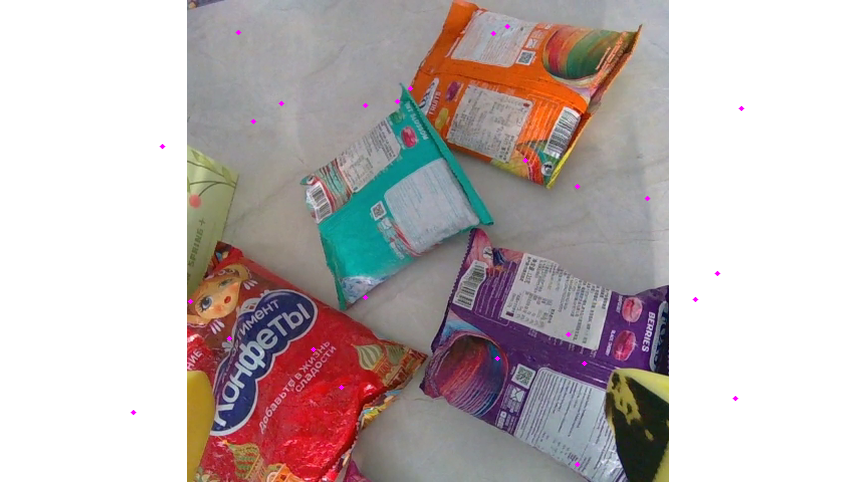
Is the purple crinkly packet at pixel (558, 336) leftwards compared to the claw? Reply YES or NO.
NO

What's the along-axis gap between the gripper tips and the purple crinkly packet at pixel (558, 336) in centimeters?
about 12.5 cm

